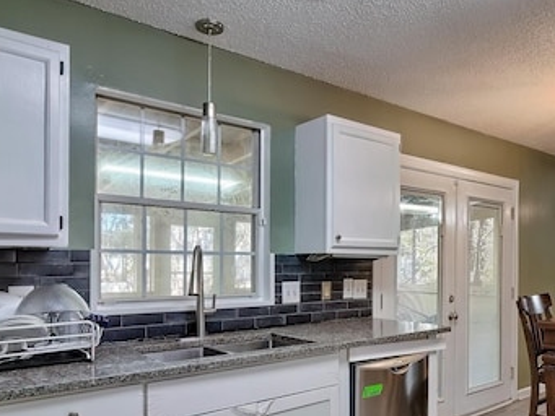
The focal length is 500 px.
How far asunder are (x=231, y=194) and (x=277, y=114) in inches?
21.7

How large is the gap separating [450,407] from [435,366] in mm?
1409

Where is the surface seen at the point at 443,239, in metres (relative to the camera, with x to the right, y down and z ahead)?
(1.33, 0.26, 3.90)

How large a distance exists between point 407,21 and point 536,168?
10.1 ft

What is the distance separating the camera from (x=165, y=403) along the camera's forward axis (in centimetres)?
178

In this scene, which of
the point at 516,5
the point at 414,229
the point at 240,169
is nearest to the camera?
the point at 516,5

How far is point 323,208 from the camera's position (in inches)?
109

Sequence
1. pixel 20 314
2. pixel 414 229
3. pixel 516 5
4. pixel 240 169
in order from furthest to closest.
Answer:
1. pixel 414 229
2. pixel 240 169
3. pixel 516 5
4. pixel 20 314

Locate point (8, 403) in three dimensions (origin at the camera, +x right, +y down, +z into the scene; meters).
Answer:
(-0.79, 0.59, 1.52)

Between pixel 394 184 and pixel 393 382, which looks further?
pixel 394 184

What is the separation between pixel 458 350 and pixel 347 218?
187 cm

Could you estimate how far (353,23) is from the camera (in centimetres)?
248

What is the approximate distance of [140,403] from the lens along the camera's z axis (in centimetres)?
174

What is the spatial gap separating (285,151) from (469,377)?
2.52 metres

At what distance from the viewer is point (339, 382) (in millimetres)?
2259

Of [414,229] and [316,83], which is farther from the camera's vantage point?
[414,229]

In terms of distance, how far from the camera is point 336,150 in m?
2.81

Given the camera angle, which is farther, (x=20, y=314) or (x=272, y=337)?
(x=272, y=337)

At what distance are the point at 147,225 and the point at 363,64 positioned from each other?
1.52m

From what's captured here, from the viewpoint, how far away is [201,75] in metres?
2.77

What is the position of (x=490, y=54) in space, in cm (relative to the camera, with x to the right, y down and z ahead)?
(117, -83, 275)

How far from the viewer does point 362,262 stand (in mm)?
3352

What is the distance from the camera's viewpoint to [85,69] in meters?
2.43
